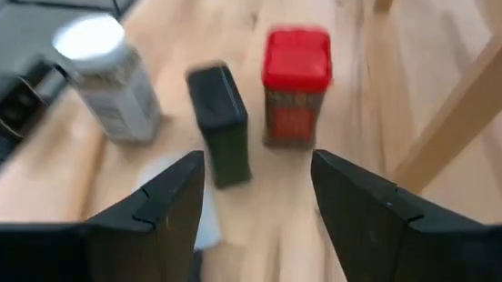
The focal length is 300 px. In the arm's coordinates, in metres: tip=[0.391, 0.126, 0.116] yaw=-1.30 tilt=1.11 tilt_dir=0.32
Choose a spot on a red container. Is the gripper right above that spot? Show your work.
Red container: at (296, 76)
Spot straight below the gripper: (265, 267)
Gap right in the image: about 0.029 m
Gap up in the image: about 0.094 m
Image right, in the arm's axes = (cos(yaw), sin(yaw)) = (cos(-1.30), sin(-1.30)) = (0.267, -0.964)
Image up, in the arm's axes = (-sin(yaw), cos(yaw)) = (0.964, 0.267)
Move = gap right * image right + gap up * image up = 0.029 * (0.267, -0.964) + 0.094 * (0.964, 0.267) = (0.098, -0.003) m
Target = tip + move = (0.391, 0.126) + (0.098, -0.003) = (0.489, 0.123) m
Distance to move = sqrt(0.098^2 + (-0.003)^2) = 0.098 m
Lined up (within 0.02 m)? 0.098 >= 0.02, so no
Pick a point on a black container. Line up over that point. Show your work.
Black container: at (217, 103)
Spot straight below the gripper: (265, 267)
Gap right in the image: about -0.020 m
Gap up in the image: about 0.054 m
Image right, in the arm's axes = (cos(yaw), sin(yaw)) = (cos(-1.30), sin(-1.30)) = (0.267, -0.964)
Image up, in the arm's axes = (-sin(yaw), cos(yaw)) = (0.964, 0.267)
Move = gap right * image right + gap up * image up = -0.020 * (0.267, -0.964) + 0.054 * (0.964, 0.267) = (0.047, 0.034) m
Target = tip + move = (0.391, 0.126) + (0.047, 0.034) = (0.438, 0.160) m
Distance to move = sqrt(0.047^2 + 0.034^2) = 0.058 m
Lined up to begin with (within 0.02 m)? 0.058 >= 0.02, so no
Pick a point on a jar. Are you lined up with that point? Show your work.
Jar: at (102, 65)
Spot straight below the gripper: (265, 267)
Gap right in the image: about -0.099 m
Gap up in the image: about 0.097 m
Image right, in the arm's axes = (cos(yaw), sin(yaw)) = (cos(-1.30), sin(-1.30)) = (0.267, -0.964)
Image up, in the arm's axes = (-sin(yaw), cos(yaw)) = (0.964, 0.267)
Move = gap right * image right + gap up * image up = -0.099 * (0.267, -0.964) + 0.097 * (0.964, 0.267) = (0.067, 0.121) m
Target = tip + move = (0.391, 0.126) + (0.067, 0.121) = (0.458, 0.247) m
Distance to move = sqrt(0.067^2 + 0.121^2) = 0.138 m
Lined up (within 0.02 m)? 0.138 >= 0.02, so no
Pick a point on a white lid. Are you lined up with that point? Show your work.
White lid: at (88, 40)
Spot straight below the gripper: (265, 267)
Gap right in the image: about -0.106 m
Gap up in the image: about 0.108 m
Image right, in the arm's axes = (cos(yaw), sin(yaw)) = (cos(-1.30), sin(-1.30)) = (0.267, -0.964)
Image up, in the arm's axes = (-sin(yaw), cos(yaw)) = (0.964, 0.267)
Move = gap right * image right + gap up * image up = -0.106 * (0.267, -0.964) + 0.108 * (0.964, 0.267) = (0.076, 0.131) m
Target = tip + move = (0.391, 0.126) + (0.076, 0.131) = (0.467, 0.257) m
Distance to move = sqrt(0.076^2 + 0.131^2) = 0.151 m
Lined up (within 0.02 m)? 0.151 >= 0.02, so no
